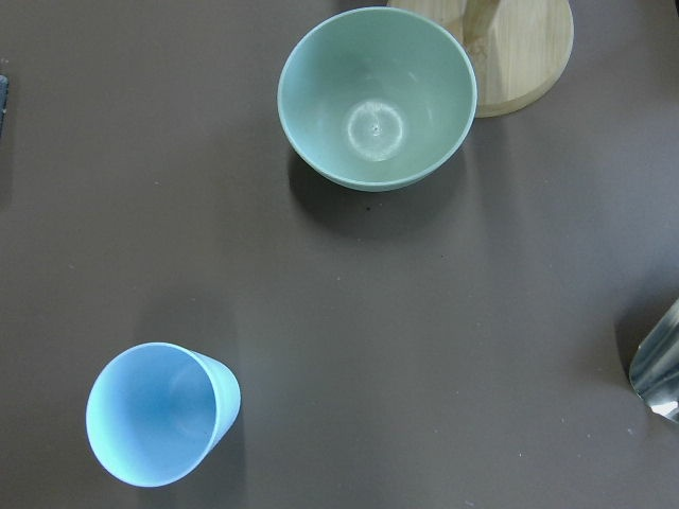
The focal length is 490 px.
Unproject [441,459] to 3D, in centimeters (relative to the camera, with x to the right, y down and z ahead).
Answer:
(6.9, 14.1, 33.3)

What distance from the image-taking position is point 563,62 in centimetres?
38.1

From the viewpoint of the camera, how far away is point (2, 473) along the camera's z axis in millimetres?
351

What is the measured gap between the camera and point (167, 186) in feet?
1.275

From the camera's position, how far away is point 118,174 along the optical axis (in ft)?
1.292

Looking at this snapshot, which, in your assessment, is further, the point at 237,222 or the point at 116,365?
the point at 237,222

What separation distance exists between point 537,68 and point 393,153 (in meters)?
0.131

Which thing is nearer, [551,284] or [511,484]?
[511,484]

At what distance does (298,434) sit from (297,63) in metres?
0.260

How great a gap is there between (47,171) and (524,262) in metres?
0.382

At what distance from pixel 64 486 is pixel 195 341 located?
0.443ft

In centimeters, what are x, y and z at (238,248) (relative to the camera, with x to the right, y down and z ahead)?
(-7.8, -0.3, 37.4)

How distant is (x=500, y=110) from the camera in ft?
1.245

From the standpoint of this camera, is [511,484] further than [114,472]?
Yes

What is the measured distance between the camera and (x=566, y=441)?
33.0 cm

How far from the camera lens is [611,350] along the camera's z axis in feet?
1.117

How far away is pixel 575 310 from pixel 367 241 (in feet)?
0.511

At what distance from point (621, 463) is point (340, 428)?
0.619 feet

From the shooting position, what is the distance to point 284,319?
36.0 centimetres

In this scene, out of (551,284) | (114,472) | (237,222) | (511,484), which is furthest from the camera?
(237,222)

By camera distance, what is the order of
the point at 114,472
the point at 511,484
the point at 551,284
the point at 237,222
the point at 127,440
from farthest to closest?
1. the point at 237,222
2. the point at 551,284
3. the point at 511,484
4. the point at 127,440
5. the point at 114,472

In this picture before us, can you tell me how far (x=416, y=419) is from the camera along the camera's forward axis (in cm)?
34.0

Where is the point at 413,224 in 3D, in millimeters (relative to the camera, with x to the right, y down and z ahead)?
(54, -22, 369)
